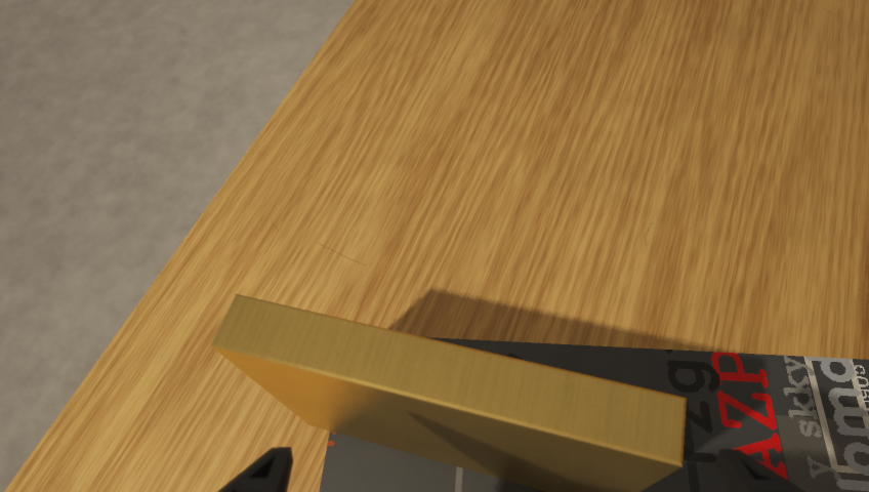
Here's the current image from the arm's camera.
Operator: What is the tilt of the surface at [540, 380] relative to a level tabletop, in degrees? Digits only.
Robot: 0
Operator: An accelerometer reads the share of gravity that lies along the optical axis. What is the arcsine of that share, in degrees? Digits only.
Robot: 59
